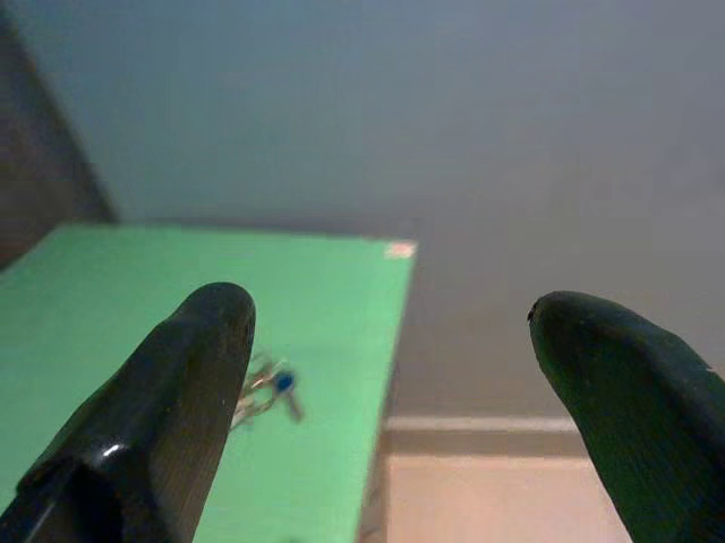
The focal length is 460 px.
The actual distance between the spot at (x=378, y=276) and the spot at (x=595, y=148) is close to 25 centimetres.
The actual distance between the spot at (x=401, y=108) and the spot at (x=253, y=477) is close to 34 centimetres.
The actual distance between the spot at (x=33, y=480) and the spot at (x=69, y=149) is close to 54 centimetres.
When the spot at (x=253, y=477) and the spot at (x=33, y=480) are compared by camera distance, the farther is the spot at (x=253, y=477).
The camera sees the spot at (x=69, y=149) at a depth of 49 centimetres.
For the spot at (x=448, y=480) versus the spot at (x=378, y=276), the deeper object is the spot at (x=448, y=480).
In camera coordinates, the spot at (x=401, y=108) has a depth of 43 centimetres.
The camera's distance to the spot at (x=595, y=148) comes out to 46 centimetres.
